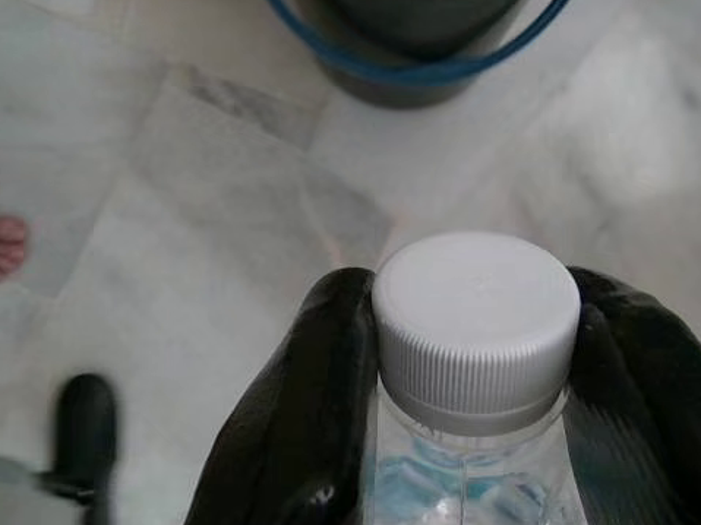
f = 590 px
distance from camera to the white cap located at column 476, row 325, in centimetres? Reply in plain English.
The depth of the white cap located at column 476, row 325 is 7.7 centimetres.
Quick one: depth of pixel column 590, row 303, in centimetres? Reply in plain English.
From the lens, pixel column 590, row 303 is about 8.1 centimetres away.
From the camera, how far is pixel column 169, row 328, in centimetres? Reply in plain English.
The distance between the lens and pixel column 169, row 328 is 67.7 centimetres.
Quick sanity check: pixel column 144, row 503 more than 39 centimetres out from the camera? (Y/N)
Y
